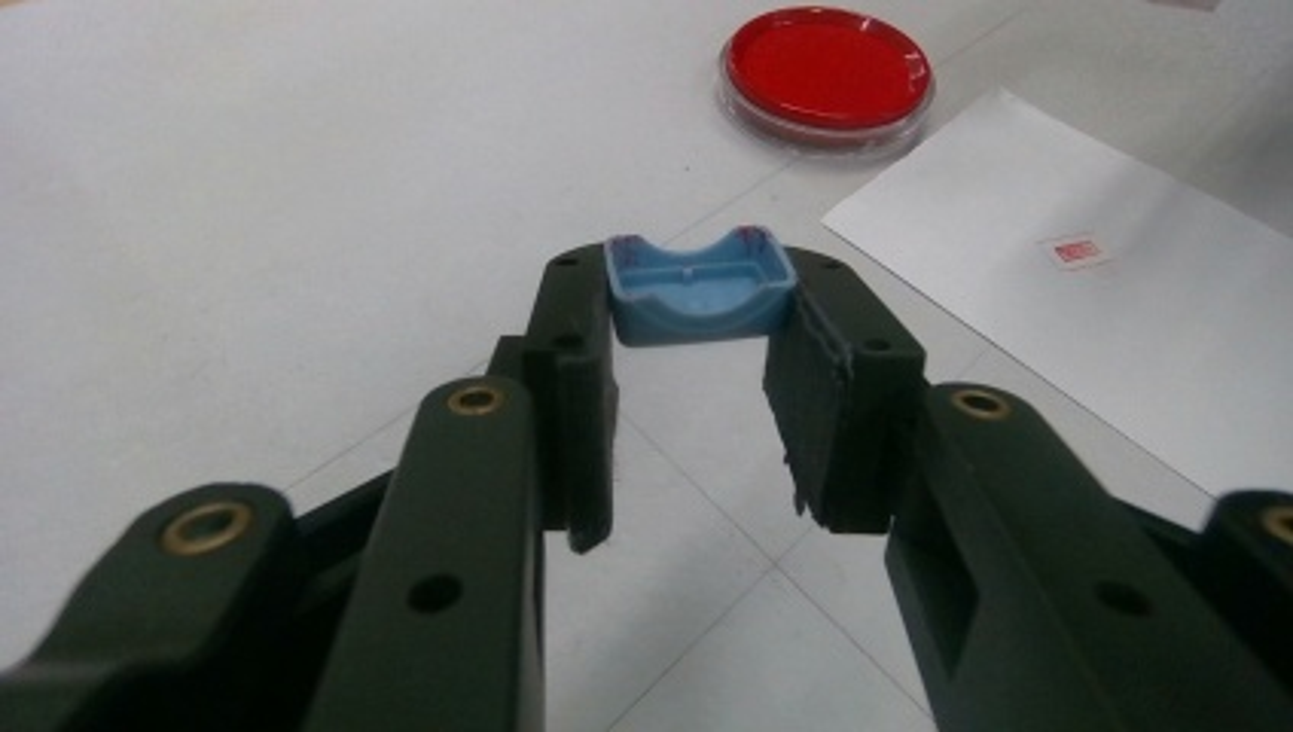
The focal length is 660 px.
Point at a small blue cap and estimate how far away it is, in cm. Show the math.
Pixel: (699, 288)
Endpoints: (610, 293), (796, 279)
Size in pixels = √((796 - 610)² + (293 - 279)²) = 187 px
Real size ≈ 2.4 cm
Depth = focal length × real size / size in pixels = 660 × 2.4 / 187 = 8.5 cm
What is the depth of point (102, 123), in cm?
24.4
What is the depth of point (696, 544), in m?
0.16
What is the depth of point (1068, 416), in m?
0.18
